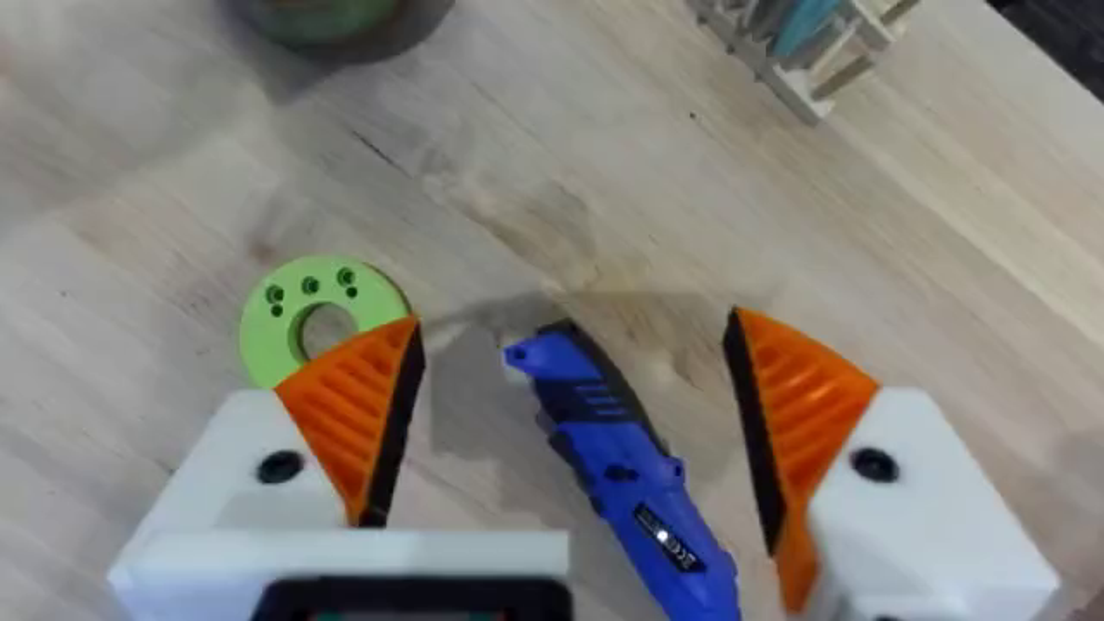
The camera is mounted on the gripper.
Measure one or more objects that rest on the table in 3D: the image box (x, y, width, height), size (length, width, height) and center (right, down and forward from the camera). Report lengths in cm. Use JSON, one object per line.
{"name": "green plastic ring", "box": [240, 255, 171, 133], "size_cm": [9.0, 5.4, 2.1], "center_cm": [-13.1, -0.1, 35.4]}

